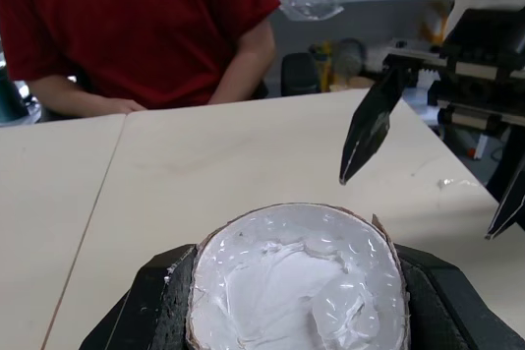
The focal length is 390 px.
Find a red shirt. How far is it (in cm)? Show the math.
Pixel: (155, 48)
Opposite edges: (4, 49), (234, 49)
Span in the image = 234 - 4 = 230 px
Actual span ~ 49.8 cm
Distance = focal length * actual span / span in the image = 390 * 49.8 / 230 = 84.4 cm
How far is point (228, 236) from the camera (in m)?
0.100
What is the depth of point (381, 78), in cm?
20.4
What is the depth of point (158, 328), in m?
0.068
